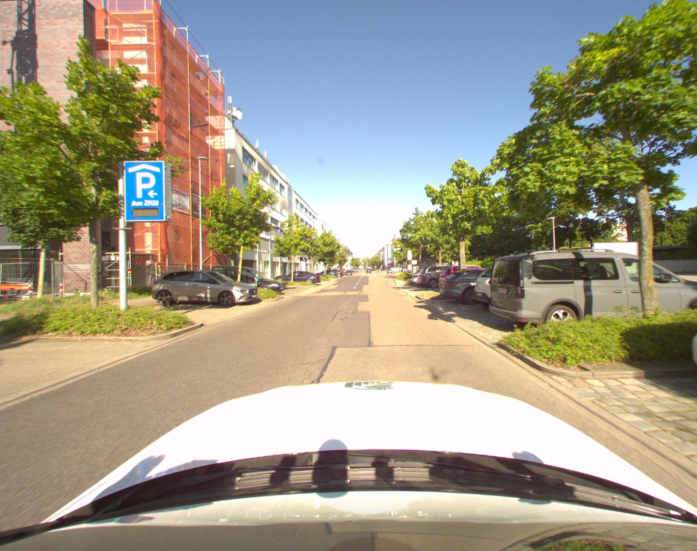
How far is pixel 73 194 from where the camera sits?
714 centimetres

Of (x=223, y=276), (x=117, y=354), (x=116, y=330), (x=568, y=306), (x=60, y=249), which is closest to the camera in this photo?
(x=117, y=354)

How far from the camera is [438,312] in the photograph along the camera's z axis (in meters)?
10.1

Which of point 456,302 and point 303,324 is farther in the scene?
point 456,302

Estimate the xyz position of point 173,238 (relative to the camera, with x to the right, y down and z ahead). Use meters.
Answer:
(-12.72, -2.71, 22.52)

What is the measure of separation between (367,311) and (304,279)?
61.7 feet

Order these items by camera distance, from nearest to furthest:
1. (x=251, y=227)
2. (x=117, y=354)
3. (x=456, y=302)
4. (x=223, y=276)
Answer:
(x=117, y=354), (x=456, y=302), (x=223, y=276), (x=251, y=227)

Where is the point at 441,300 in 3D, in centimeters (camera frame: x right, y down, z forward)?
(428, 112, 1340)

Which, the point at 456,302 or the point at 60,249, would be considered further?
the point at 60,249

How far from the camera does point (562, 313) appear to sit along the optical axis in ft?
20.0

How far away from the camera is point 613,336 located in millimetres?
4498

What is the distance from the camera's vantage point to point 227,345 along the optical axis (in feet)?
20.8

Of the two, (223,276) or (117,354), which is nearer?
(117,354)

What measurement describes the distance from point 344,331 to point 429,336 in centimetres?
205

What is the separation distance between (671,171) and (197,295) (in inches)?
598

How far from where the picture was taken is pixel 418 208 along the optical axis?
37320 millimetres

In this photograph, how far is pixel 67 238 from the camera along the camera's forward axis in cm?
1171

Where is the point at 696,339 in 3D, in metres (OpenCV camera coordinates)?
(4.14, 0.75, 3.30)

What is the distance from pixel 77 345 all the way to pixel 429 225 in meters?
25.5

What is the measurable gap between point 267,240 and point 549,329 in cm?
4575

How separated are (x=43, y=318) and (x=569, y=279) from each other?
39.5ft

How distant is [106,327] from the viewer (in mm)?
7381

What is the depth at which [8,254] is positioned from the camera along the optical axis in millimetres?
19130
